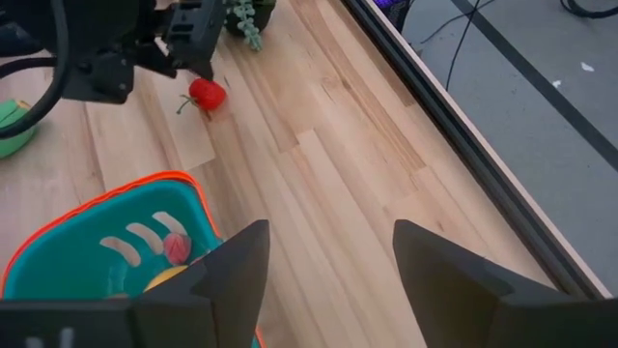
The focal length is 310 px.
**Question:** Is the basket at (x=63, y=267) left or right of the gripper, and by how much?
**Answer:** Left by 8.9 in.

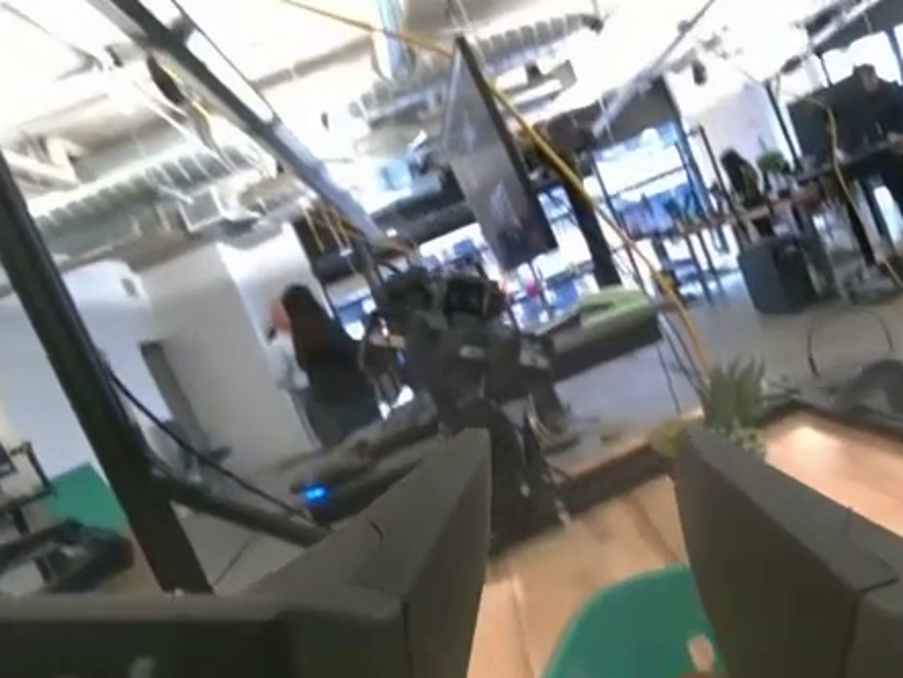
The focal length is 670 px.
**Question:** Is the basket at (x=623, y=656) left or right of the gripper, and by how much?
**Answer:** Right by 1.7 in.

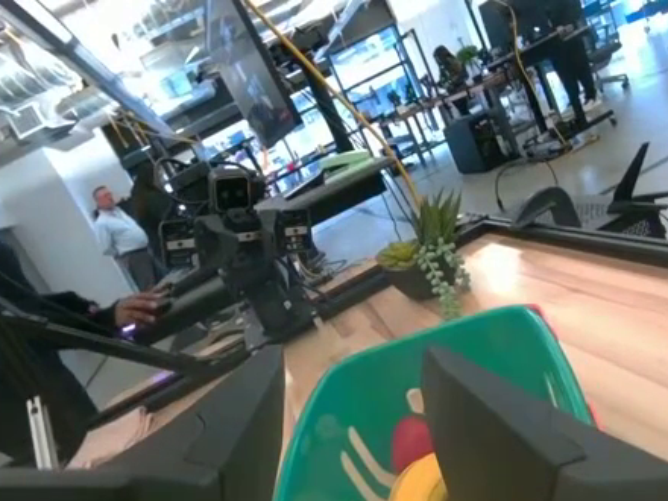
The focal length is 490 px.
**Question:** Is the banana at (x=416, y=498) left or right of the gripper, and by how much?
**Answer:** Right by 2.1 in.

